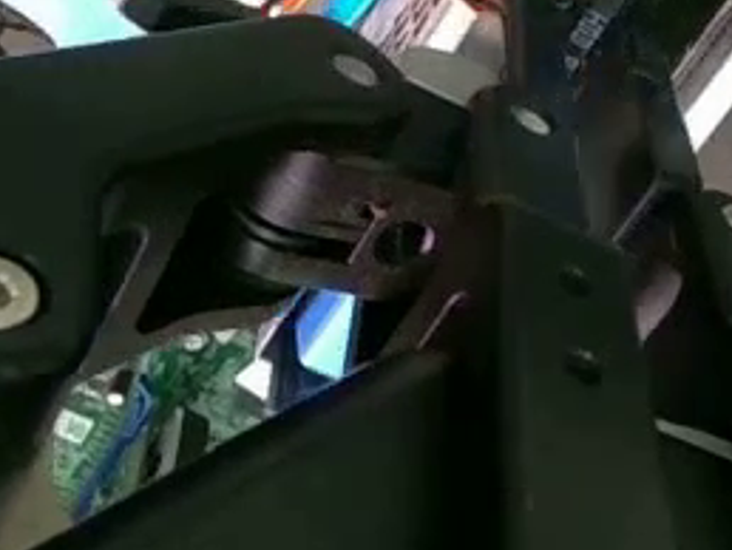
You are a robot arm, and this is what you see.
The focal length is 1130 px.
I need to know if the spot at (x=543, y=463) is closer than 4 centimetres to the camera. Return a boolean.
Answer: false
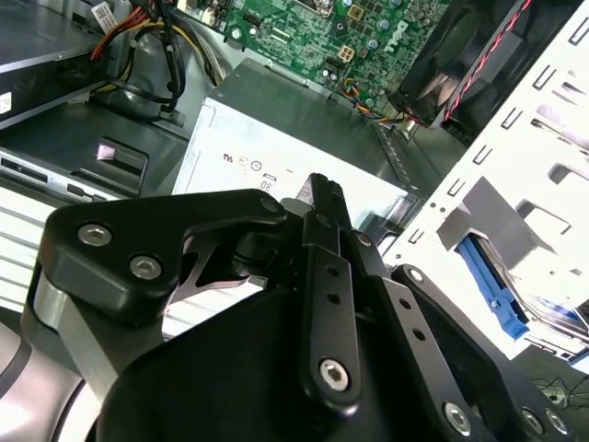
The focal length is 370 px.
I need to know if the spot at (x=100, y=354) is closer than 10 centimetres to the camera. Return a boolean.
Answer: true
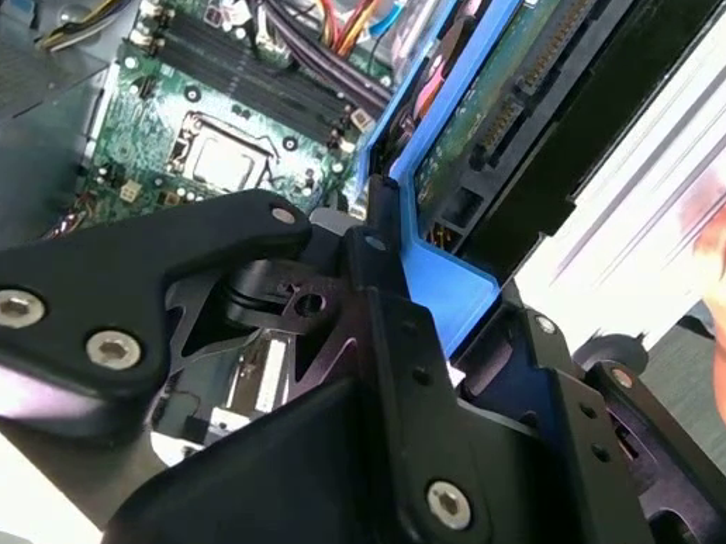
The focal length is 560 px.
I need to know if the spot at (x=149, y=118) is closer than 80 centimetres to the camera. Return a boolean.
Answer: true
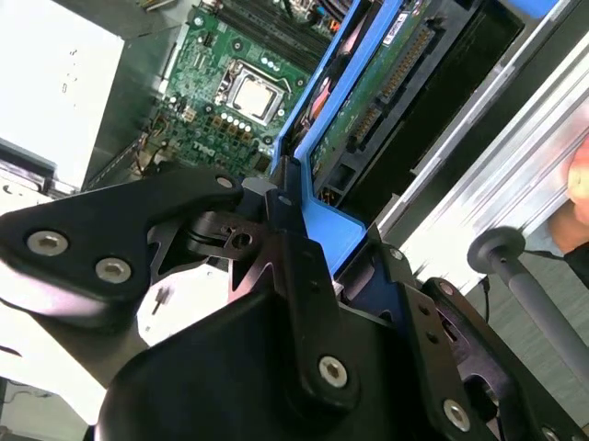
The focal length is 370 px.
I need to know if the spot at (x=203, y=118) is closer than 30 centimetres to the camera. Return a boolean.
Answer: false
